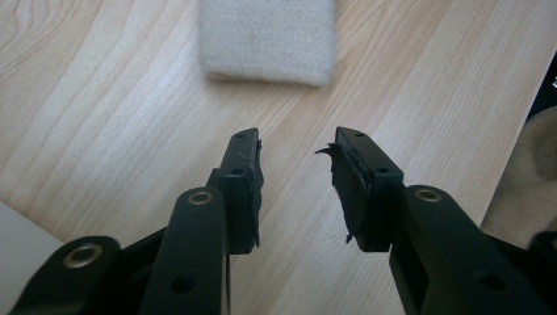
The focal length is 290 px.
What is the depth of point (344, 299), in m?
0.148
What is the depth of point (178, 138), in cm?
15.2
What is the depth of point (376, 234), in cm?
8.3
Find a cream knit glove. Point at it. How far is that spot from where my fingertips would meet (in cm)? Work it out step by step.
Where the fingertips would meet: at (291, 145), depth ≈ 10.8 cm
Cream knit glove: at (267, 37), depth ≈ 15.1 cm
Forward = object depth − fingertip depth = 15.1 − 10.8 = 4.3 cm
Right of the fingertips ≈ -1.1 cm
Down from the fingertips ≈ -5.9 cm
Distance = √(forward² + right² + down²) = √(4.3² + (-1.1)² + (-5.9)²) = 7.4 cm
